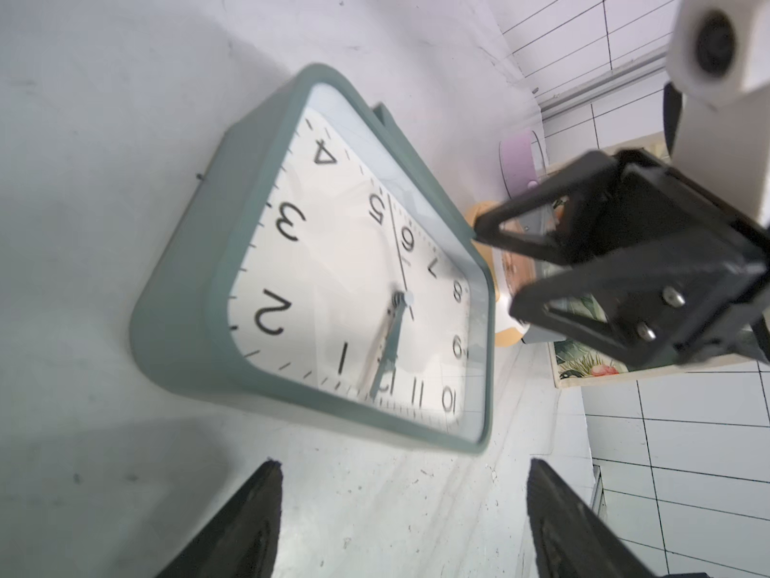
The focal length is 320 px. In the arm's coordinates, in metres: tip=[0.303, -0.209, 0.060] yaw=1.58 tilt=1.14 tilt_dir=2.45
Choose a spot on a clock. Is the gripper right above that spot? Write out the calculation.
Clock: pixel (314, 302)
Going straight down, the gripper lands at: (299, 458)
Gap right in the image ≈ -0.019 m (measured parallel to the ground, though from here the point appears right of the landing spot)
Gap up in the image ≈ 0.048 m
Image right, in the arm's axes = (cos(yaw), sin(yaw)) = (cos(1.58), sin(1.58)) = (-0.009, 1.000)
Image up, in the arm's axes = (-sin(yaw), cos(yaw)) = (-1.000, -0.009)
Move = gap right × image right + gap up × image up = -0.019 × (-0.009, 1.000) + 0.048 × (-1.000, -0.009) = (-0.048, -0.019) m
New position = tip + move = (0.303, -0.209) + (-0.048, -0.019) = (0.255, -0.228) m
Length of the move = √((-0.048)² + (-0.019)²) = 0.052 m
Lined up (within 0.02 m)? 0.052 ≥ 0.02, so no
